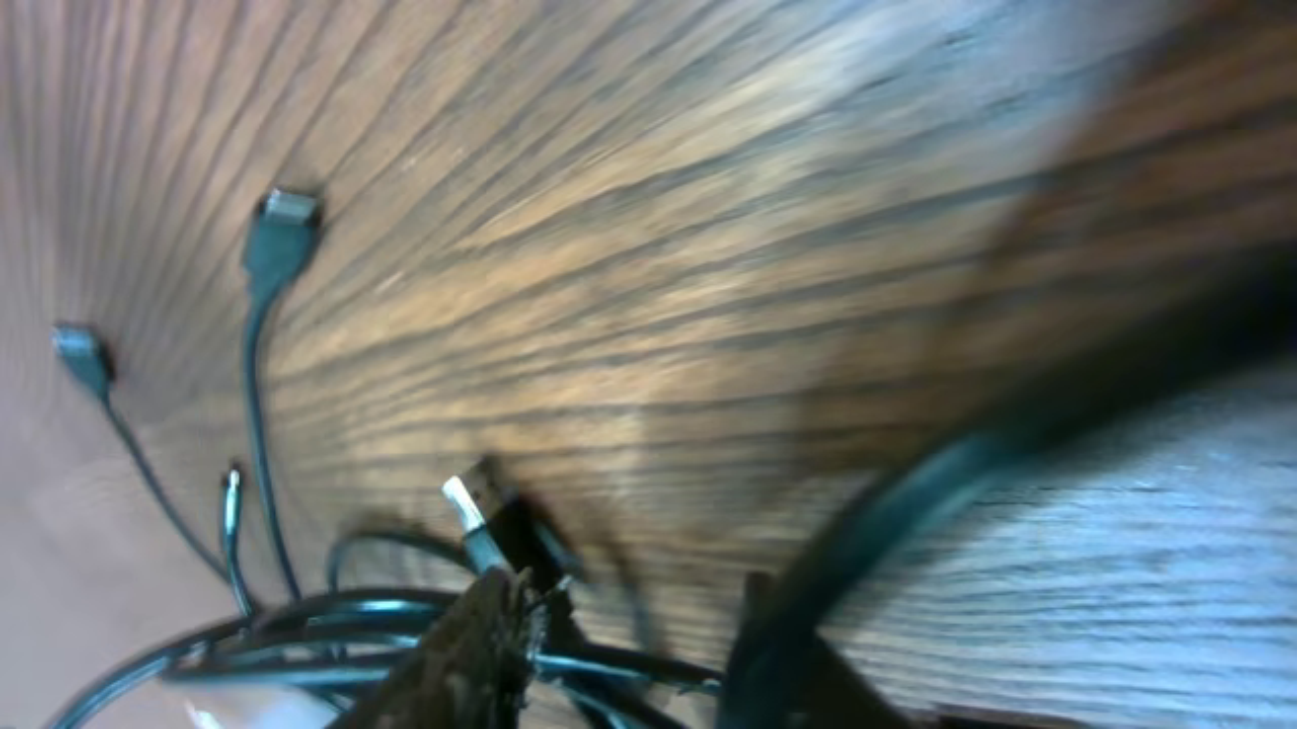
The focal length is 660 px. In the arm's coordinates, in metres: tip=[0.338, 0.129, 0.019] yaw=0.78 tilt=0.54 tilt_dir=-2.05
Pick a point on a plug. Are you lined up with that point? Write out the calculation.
Plug: pixel (78, 347)
Going straight down, the gripper lands at: (724, 482)
Offset right in the picture ≈ -0.287 m
Offset up in the picture ≈ -0.063 m, after correcting for the viewing angle (in raw pixels, the point is above the landing spot)
Picture right, in the arm's axes = (cos(yaw), sin(yaw)) = (cos(0.78), sin(0.78)) = (0.711, 0.703)
Picture up, in the arm's axes = (-sin(yaw), cos(yaw)) = (-0.703, 0.711)
Move = offset right × picture right + offset up × picture up = -0.287 × (0.711, 0.703) + (-0.063) × (-0.703, 0.711) = (-0.160, -0.247) m
New position = tip + move = (0.338, 0.129) + (-0.160, -0.247) = (0.178, -0.118) m
Distance to move = √((-0.160)² + (-0.247)²) = 0.294 m
Lined up (within 0.02 m)? 0.294 ≥ 0.02, so no
